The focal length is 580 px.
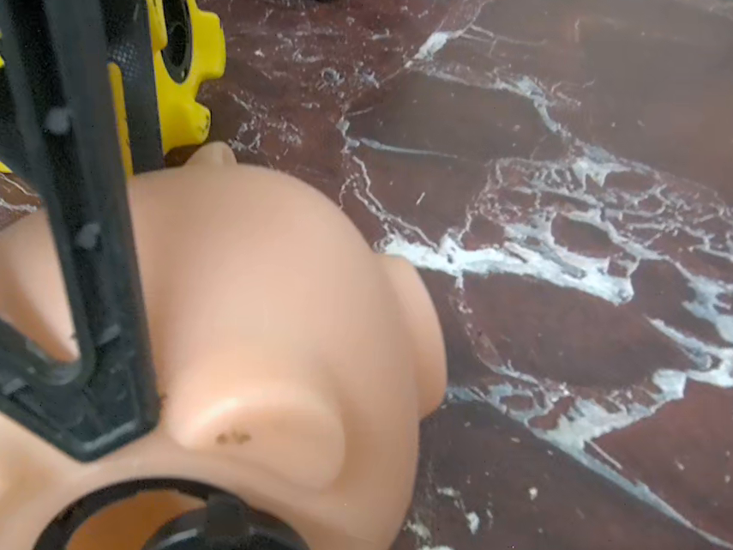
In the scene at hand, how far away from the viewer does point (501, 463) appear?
0.655 ft

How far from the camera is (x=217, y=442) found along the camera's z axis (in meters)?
0.086

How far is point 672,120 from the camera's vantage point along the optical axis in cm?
33.2

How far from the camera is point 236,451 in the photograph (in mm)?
88

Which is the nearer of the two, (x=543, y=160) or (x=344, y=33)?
(x=543, y=160)

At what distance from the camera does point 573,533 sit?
0.190 meters

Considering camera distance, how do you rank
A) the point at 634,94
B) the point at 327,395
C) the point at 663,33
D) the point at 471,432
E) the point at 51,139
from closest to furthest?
the point at 51,139 → the point at 327,395 → the point at 471,432 → the point at 634,94 → the point at 663,33

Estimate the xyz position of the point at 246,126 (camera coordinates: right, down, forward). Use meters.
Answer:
(-0.064, -0.073, 0.297)

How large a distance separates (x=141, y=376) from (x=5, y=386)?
0.066ft

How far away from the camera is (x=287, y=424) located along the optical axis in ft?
0.287

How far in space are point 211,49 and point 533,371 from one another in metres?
0.193

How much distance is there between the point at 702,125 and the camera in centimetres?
33.1

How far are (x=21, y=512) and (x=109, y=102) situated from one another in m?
0.062

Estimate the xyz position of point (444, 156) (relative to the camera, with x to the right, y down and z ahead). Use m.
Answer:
(0.034, -0.053, 0.297)

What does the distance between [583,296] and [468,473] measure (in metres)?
0.089

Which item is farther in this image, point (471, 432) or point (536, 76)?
point (536, 76)

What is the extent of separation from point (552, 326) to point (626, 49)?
0.208 m

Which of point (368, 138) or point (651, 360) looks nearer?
point (651, 360)

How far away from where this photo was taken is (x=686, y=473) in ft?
0.685

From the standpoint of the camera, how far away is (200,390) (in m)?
0.084

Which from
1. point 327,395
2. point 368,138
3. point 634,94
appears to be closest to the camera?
point 327,395

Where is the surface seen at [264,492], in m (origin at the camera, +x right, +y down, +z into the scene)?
(-0.017, 0.034, 0.095)

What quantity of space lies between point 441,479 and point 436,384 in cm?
6.6
